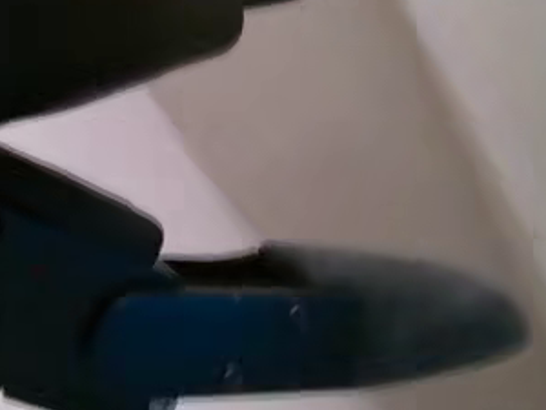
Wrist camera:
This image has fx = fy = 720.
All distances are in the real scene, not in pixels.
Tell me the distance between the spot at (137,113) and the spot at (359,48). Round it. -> Measured in 3D, the distance from the spot at (137,113) to the spot at (359,48) is 17 centimeters.
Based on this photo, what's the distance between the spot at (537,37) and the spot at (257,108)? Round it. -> The estimated distance from the spot at (257,108) to the spot at (537,37) is 20 centimeters.
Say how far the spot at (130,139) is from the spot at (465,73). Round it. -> Measured point to point, the spot at (130,139) and the spot at (465,73) are 24 centimeters apart.
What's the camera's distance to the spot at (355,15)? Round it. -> The camera is separated from the spot at (355,15) by 51 centimeters.
